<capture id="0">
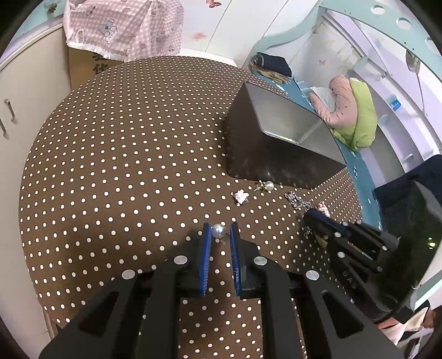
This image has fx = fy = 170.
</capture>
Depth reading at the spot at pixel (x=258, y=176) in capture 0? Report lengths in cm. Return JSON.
{"answer_cm": 18.5}

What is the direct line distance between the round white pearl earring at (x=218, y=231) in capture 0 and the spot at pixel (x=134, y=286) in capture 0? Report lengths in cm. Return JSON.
{"answer_cm": 8.1}

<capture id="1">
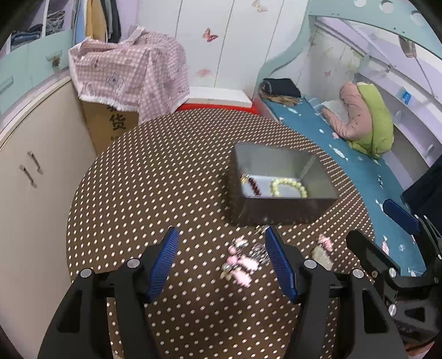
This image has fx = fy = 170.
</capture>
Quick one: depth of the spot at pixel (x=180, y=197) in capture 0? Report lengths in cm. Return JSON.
{"answer_cm": 15.2}

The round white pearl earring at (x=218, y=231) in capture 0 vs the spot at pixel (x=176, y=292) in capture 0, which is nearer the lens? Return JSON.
{"answer": "spot at pixel (x=176, y=292) in capture 0"}

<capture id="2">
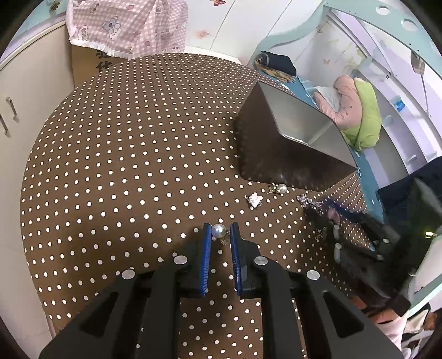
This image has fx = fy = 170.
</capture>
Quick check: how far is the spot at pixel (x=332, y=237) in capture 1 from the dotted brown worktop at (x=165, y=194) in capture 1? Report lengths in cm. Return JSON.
{"answer_cm": 27.5}

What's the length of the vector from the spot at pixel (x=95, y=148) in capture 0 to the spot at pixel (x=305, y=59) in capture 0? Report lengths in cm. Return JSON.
{"answer_cm": 191.7}

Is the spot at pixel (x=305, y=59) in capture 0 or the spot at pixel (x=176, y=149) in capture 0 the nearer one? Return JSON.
{"answer": "spot at pixel (x=176, y=149) in capture 0"}

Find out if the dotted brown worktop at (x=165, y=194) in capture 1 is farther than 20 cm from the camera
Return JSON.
{"answer": true}

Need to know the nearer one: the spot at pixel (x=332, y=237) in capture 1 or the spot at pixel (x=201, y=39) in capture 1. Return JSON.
{"answer": "spot at pixel (x=332, y=237) in capture 1"}

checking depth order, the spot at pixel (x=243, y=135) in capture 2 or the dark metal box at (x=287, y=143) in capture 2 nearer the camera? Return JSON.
{"answer": "dark metal box at (x=287, y=143) in capture 2"}

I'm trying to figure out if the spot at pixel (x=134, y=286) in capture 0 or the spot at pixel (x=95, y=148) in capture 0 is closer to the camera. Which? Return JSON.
{"answer": "spot at pixel (x=134, y=286) in capture 0"}

